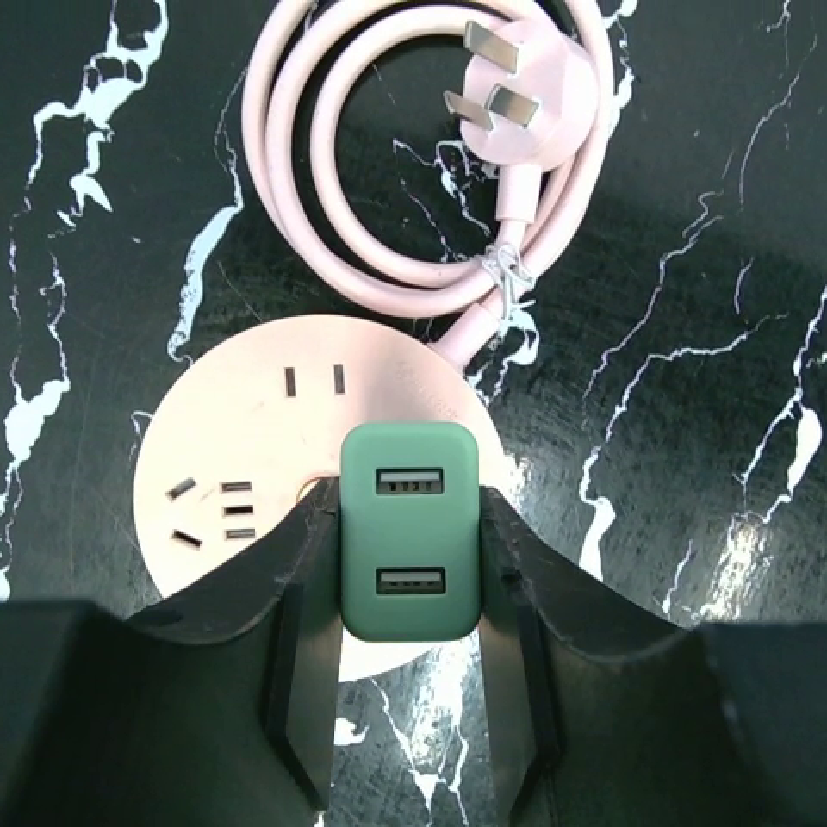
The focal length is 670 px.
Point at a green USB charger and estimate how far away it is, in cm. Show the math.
Pixel: (410, 512)
Edge pixels: (410, 422), (410, 640)
Size in pixels = 640 - 422 = 218 px
True size ~ 4.1 cm
Depth = focal length * true size / size in pixels = 670 * 4.1 / 218 = 12.6 cm
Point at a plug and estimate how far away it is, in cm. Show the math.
Pixel: (526, 107)
Edge pixels: (465, 74), (594, 117)
Size in pixels = sqrt((594 - 465)**2 + (117 - 74)**2) = 136 px
True size ~ 3.5 cm
Depth = focal length * true size / size in pixels = 670 * 3.5 / 136 = 17.2 cm
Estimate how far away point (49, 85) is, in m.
0.190
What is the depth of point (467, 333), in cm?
19.2
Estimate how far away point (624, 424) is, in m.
0.211
